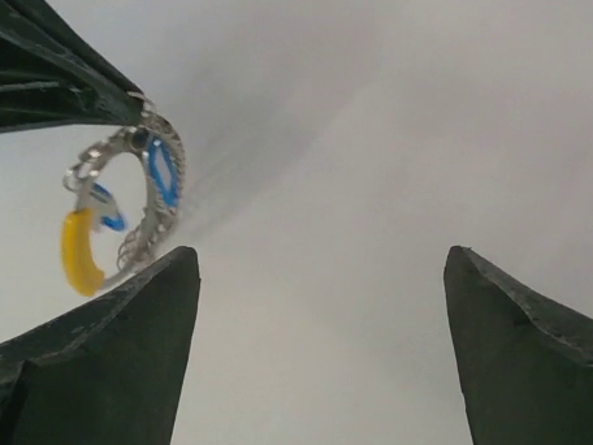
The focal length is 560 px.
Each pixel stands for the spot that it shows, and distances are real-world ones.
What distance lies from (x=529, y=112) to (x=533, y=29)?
0.297 feet

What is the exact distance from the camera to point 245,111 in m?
0.437

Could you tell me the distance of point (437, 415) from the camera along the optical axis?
31.4 centimetres

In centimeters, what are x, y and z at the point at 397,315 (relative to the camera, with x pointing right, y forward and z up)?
(6.2, 34.4, -5.7)

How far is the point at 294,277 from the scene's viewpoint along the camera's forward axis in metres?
0.364

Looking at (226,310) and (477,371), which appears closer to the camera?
(477,371)

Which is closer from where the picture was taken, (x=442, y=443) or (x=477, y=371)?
(x=477, y=371)

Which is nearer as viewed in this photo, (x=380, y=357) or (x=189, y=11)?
(x=380, y=357)

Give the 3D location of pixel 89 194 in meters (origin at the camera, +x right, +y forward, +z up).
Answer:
(-0.099, 0.273, 0.014)

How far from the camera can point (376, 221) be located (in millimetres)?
377

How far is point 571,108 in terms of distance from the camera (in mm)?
405

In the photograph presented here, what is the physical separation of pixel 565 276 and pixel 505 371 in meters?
0.276

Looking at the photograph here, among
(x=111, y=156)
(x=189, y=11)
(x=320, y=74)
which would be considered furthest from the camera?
(x=189, y=11)

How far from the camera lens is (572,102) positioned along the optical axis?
0.407m

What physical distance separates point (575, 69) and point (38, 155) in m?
0.424

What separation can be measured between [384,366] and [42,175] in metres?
0.287

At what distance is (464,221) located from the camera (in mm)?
370

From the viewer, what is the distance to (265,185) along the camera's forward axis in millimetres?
401

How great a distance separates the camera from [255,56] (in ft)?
1.524

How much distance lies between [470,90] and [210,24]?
0.766ft

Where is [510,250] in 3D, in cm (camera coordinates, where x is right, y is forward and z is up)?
(13.9, 35.6, -1.8)

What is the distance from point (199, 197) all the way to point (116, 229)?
6.0cm

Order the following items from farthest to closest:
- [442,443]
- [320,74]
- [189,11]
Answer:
1. [189,11]
2. [320,74]
3. [442,443]
